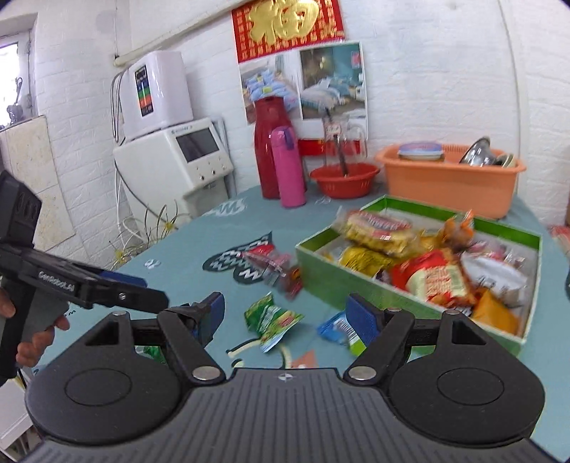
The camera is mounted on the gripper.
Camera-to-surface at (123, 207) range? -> 1.030 metres
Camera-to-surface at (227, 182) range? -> 0.994 metres
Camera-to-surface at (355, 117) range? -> 0.667 metres
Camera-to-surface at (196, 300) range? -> 0.375 metres
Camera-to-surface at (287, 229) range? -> 0.551 metres
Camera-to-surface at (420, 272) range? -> 0.241 metres
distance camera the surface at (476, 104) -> 0.507 metres
